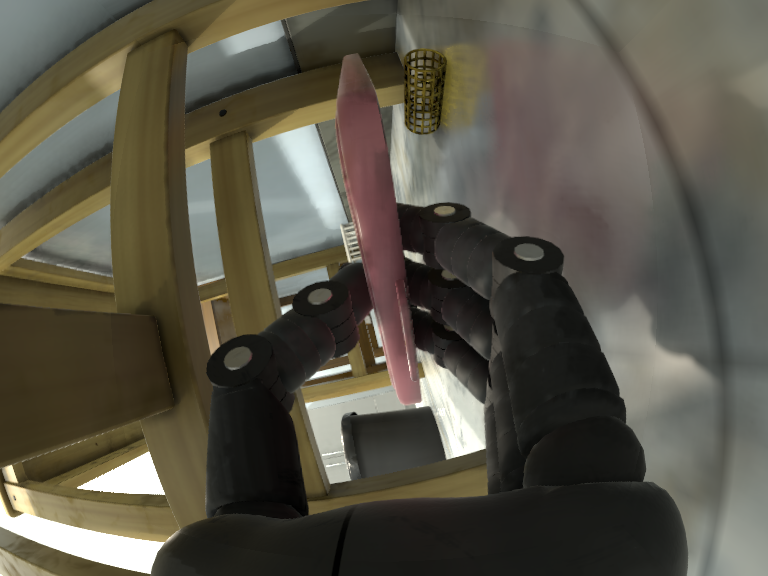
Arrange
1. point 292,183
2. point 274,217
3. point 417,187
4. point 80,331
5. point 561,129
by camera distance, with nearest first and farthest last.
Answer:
point 80,331, point 561,129, point 417,187, point 292,183, point 274,217

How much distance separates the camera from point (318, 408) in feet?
7.871

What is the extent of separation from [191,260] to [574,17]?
187mm

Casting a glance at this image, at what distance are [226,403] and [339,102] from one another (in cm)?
8.1

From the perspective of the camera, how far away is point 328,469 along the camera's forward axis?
2.349 meters

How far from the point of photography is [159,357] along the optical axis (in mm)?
126

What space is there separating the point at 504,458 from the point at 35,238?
54.5 centimetres

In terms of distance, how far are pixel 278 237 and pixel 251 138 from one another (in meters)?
0.560

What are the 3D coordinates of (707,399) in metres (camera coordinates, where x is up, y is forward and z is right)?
(-0.031, 0.063, 0.090)

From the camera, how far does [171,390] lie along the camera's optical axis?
0.420 ft

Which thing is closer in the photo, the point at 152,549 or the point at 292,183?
the point at 292,183

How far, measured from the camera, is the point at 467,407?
0.439m

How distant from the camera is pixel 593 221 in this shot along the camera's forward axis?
107mm

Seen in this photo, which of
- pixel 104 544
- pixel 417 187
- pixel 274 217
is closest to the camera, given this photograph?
pixel 417 187

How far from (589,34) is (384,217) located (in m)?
0.087

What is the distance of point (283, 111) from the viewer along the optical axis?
0.290 m

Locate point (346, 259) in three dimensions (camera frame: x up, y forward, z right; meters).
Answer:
(0.085, 1.030, -0.112)

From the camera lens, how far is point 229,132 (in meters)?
0.290

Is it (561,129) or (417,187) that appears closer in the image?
(561,129)

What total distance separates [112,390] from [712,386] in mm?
185

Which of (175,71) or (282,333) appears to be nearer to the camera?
(282,333)

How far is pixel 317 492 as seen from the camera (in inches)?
10.28

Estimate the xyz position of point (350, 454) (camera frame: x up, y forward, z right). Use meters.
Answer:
(-0.475, 0.913, -0.095)
